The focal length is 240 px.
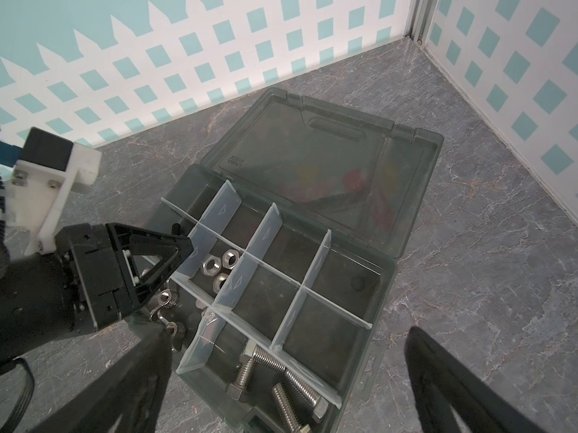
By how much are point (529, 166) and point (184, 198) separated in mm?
513

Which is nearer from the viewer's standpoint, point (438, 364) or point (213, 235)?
point (438, 364)

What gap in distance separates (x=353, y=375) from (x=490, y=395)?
177 millimetres

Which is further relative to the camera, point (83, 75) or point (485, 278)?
point (83, 75)

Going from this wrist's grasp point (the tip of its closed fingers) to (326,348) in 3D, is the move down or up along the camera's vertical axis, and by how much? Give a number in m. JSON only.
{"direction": "down", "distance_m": 0.087}

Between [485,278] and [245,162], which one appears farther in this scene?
[245,162]

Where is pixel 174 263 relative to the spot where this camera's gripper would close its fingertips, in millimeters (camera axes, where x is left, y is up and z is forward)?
(105, 7, 129)

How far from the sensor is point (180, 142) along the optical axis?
1.446 ft

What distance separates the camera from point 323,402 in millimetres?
231

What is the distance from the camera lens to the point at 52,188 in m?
0.181

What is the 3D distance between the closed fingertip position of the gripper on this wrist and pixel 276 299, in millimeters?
209

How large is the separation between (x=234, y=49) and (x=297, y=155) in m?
0.233

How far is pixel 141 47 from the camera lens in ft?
1.293

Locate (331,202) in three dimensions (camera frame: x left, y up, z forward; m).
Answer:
(-0.058, 0.018, 0.339)

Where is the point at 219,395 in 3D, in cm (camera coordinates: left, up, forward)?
(6.9, -16.6, 24.7)

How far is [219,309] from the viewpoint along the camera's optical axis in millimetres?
265

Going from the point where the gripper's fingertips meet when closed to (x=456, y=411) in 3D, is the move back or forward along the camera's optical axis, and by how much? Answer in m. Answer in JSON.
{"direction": "back", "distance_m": 0.027}

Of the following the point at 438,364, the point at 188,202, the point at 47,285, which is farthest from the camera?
the point at 188,202

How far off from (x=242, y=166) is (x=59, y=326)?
0.866 ft

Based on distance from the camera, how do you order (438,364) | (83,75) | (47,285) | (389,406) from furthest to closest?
(83,75), (389,406), (47,285), (438,364)

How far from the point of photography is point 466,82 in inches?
16.63

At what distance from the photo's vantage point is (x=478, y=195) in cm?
31.0

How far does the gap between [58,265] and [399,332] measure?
30.8cm

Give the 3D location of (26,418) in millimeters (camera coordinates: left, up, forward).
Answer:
(313, -226, 297)

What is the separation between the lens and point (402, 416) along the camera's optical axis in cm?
23.8

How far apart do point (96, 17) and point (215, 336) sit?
46.0cm

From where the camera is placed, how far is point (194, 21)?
38.4cm
